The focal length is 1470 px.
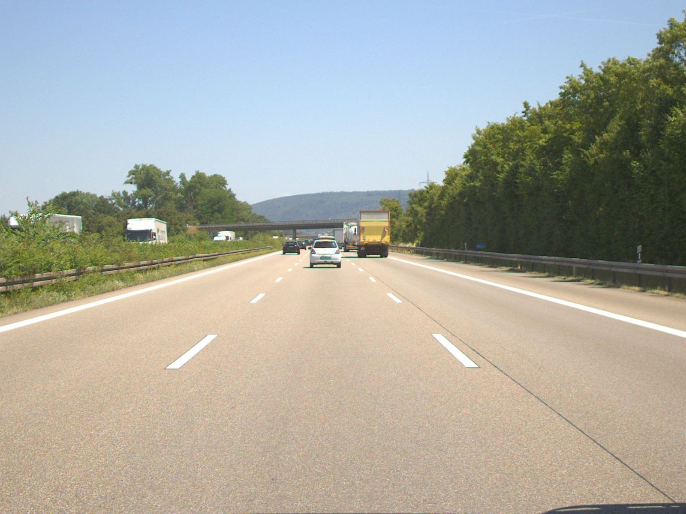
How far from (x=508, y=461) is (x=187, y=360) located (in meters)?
8.44

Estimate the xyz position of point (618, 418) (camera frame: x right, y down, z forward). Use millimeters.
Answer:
(2338, 1357, 12455)

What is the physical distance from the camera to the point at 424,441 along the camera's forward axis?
11.0 m

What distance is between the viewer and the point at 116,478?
9.33m

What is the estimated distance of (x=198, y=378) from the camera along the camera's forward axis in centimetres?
1595

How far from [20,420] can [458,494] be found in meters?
4.85

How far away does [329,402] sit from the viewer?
1368cm

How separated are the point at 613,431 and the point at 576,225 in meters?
64.8

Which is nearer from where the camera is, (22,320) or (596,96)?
(22,320)

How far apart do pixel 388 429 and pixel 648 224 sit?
47833 mm

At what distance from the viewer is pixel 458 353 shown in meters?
19.4

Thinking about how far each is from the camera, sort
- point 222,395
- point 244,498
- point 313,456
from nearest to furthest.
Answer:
point 244,498
point 313,456
point 222,395

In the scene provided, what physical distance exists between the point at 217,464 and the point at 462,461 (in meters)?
1.67

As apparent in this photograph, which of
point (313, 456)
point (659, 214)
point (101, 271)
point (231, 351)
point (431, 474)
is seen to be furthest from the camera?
point (659, 214)

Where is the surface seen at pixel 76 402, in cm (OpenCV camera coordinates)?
(-246, 134, 1358)

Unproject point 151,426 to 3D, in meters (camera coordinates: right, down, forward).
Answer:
(-1.54, 1.36, 11.86)

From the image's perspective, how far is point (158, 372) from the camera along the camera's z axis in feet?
54.4

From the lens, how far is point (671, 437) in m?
11.2

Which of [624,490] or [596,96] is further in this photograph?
[596,96]

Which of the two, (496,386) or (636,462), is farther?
(496,386)

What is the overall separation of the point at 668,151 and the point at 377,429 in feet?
149

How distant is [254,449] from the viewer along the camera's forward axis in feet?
34.6

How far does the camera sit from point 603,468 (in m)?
9.77
